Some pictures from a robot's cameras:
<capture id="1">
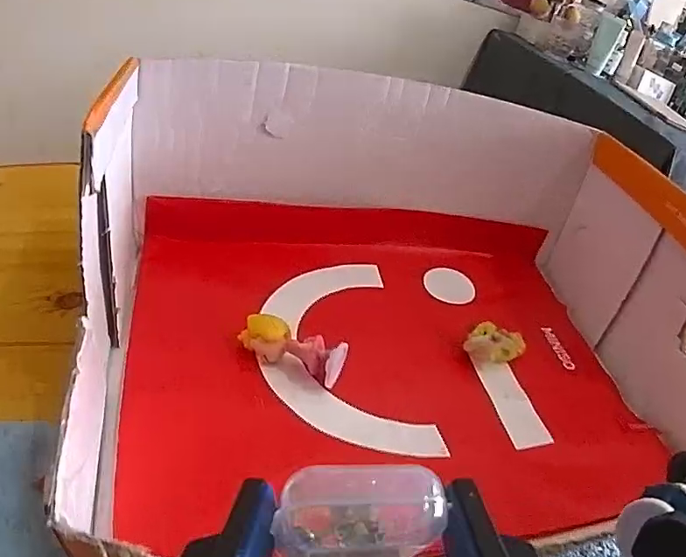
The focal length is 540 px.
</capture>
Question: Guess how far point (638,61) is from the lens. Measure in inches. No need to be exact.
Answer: Looking through the camera, point (638,61) is about 45 in away.

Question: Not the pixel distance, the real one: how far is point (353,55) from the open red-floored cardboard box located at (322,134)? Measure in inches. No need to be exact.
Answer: Measured in 3D, the distance from point (353,55) to the open red-floored cardboard box located at (322,134) is 44 in.

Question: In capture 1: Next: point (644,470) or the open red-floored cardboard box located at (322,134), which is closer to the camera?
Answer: Out of point (644,470) and the open red-floored cardboard box located at (322,134), closest to the camera is point (644,470).

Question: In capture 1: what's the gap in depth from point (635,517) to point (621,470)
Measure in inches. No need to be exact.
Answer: Point (621,470) is more remote from the camera than point (635,517) by 5 in.

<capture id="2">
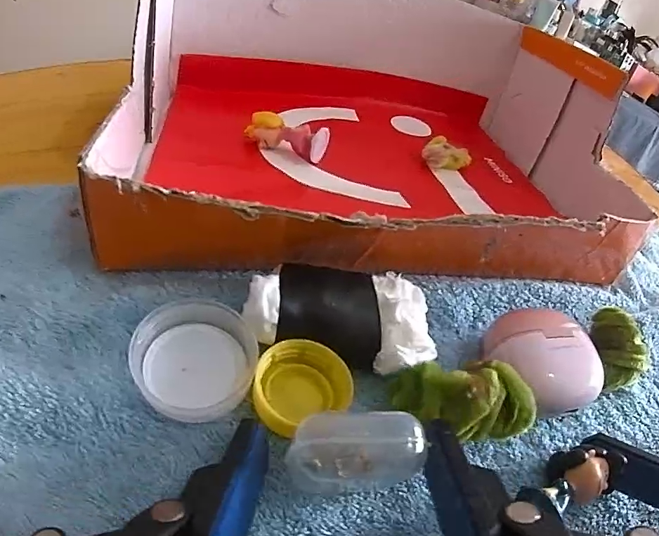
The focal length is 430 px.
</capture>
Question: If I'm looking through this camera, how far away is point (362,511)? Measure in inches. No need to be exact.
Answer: Point (362,511) sits 4 in from the camera.

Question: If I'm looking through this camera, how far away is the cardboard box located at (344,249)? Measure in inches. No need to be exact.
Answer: From where the picture was taken, the cardboard box located at (344,249) is about 6 in away.

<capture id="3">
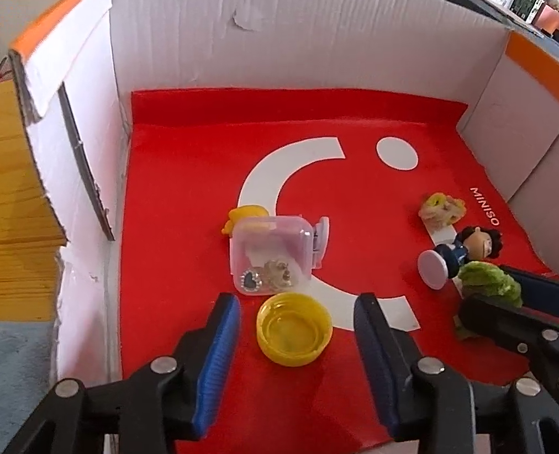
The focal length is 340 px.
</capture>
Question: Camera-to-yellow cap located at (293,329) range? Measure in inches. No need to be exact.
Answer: The depth of the yellow cap located at (293,329) is 5 in.

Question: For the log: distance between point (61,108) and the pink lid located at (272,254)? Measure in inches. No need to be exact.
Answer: From point (61,108) to the pink lid located at (272,254) it is 4 in.

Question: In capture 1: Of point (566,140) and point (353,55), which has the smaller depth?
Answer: From the camera's viewpoint, the closer of point (566,140) and point (353,55) is point (566,140).

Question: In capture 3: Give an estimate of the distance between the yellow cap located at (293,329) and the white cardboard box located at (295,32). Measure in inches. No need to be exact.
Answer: The actual distance between the yellow cap located at (293,329) and the white cardboard box located at (295,32) is close to 7 in.

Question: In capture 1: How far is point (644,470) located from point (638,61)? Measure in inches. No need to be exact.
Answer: The estimated distance from point (638,61) to point (644,470) is 51 in.

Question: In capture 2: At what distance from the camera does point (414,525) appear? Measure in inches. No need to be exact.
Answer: The z-distance from the camera to point (414,525) is 4 in.

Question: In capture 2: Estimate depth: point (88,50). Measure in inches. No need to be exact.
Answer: Looking through the camera, point (88,50) is about 42 in away.

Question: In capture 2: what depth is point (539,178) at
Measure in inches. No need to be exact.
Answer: From the lens, point (539,178) is about 12 in away.

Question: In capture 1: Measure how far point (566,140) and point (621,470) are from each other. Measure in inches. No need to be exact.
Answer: The direct distance between point (566,140) and point (621,470) works out to 8 in.

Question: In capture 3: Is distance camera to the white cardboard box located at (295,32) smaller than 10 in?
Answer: yes

